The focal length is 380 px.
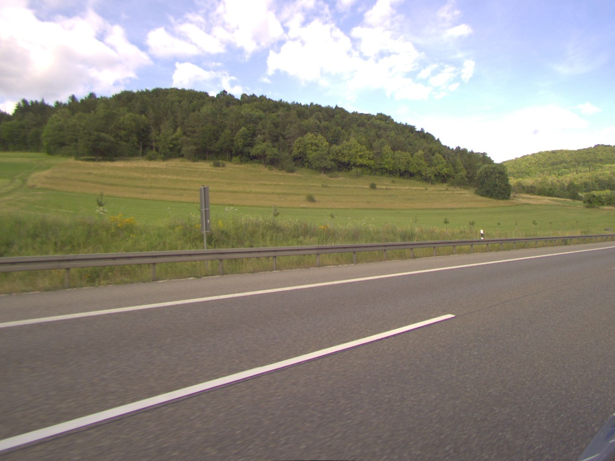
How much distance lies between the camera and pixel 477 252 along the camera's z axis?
21.6 meters

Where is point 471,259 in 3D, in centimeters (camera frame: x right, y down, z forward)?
(724, 125, 1658)

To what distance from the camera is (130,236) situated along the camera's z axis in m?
14.9

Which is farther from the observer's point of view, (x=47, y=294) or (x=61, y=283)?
(x=61, y=283)

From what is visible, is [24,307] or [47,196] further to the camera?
[47,196]

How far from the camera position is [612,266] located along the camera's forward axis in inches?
559

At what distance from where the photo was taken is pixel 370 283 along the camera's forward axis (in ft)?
31.9

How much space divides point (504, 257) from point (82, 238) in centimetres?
1789

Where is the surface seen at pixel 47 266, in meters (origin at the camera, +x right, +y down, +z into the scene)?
(-5.96, 0.80, 8.98)

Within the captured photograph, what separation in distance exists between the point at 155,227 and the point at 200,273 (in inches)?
255

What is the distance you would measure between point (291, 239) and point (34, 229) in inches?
411

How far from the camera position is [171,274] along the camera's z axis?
442 inches

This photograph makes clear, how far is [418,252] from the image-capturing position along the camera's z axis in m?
19.9

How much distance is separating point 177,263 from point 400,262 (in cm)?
855

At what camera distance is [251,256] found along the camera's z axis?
12.4 meters

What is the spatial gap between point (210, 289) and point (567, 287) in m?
8.53

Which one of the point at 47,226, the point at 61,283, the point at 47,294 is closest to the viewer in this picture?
the point at 47,294

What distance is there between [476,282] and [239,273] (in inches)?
271

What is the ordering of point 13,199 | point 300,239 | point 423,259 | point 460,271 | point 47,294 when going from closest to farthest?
point 47,294 < point 460,271 < point 423,259 < point 300,239 < point 13,199

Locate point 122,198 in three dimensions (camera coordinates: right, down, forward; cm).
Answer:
(-3791, -629, 7978)

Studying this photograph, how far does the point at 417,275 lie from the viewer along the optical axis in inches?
448

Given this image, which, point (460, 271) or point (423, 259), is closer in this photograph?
point (460, 271)

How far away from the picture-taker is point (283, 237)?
1939 centimetres
